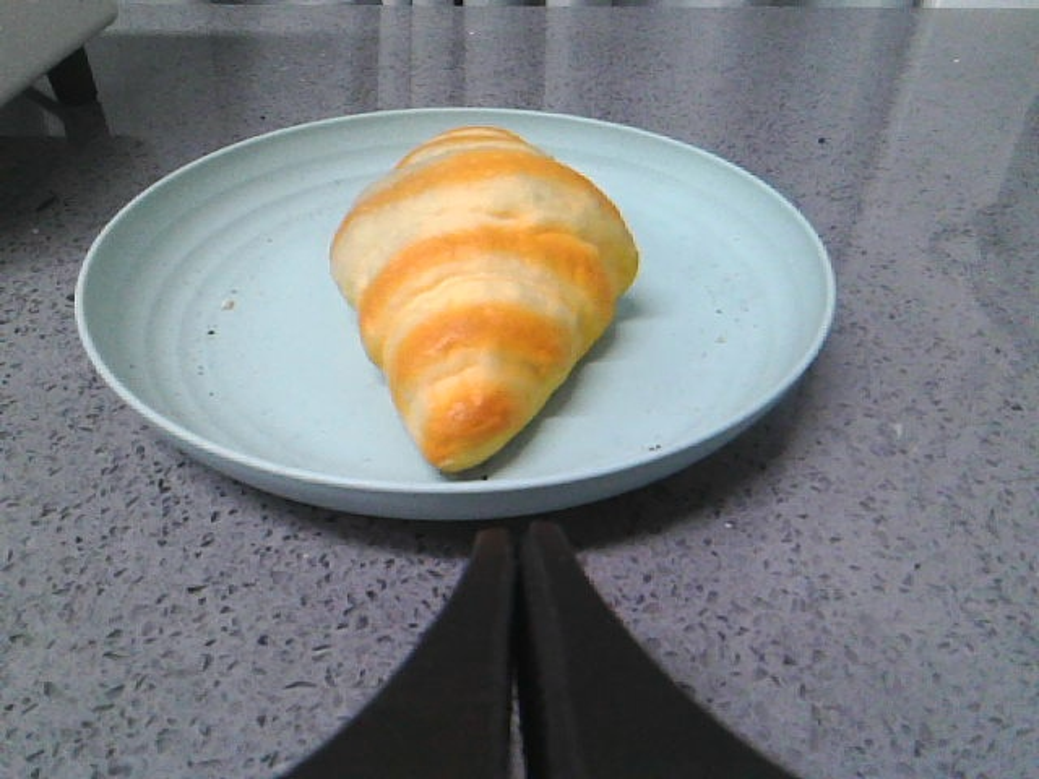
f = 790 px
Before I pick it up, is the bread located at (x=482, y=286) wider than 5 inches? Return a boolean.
false
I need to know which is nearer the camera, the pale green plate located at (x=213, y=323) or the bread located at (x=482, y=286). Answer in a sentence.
The bread is nearer the lens.
